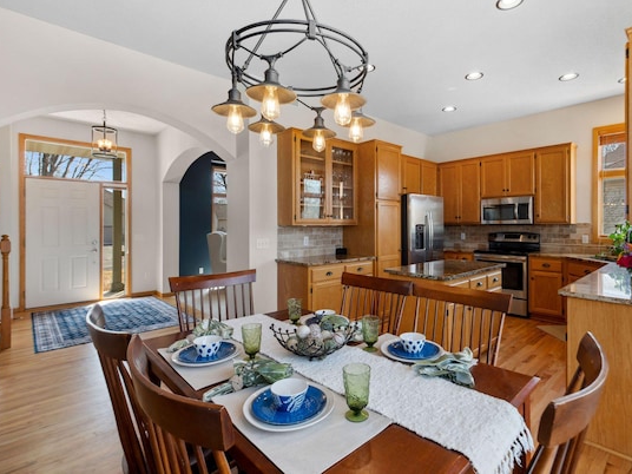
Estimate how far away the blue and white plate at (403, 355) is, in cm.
143.2
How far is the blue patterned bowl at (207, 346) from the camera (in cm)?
142.6
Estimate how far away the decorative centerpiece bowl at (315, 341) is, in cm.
141.2
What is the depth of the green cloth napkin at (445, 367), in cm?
122.5
